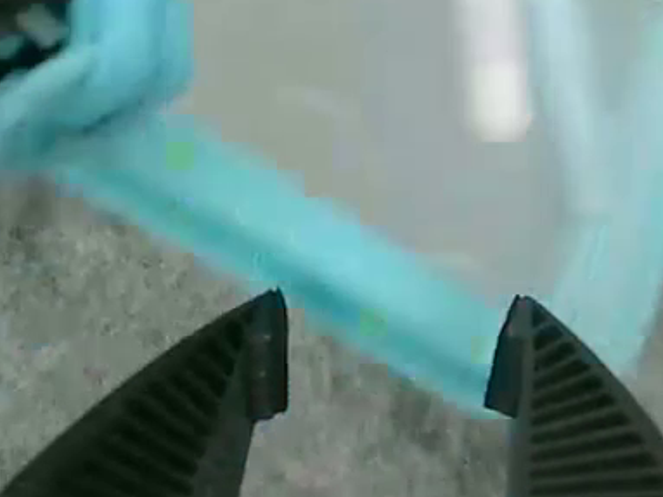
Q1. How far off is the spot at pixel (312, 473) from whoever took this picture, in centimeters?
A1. 20.2cm

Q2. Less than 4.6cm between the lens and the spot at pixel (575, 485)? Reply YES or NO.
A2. NO

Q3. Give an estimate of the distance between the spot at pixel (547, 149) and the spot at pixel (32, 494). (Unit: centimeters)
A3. 15.1cm

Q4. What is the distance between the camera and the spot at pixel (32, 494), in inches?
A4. 3.3in

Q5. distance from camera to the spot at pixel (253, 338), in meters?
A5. 0.120m

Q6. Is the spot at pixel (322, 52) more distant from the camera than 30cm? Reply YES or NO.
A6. NO

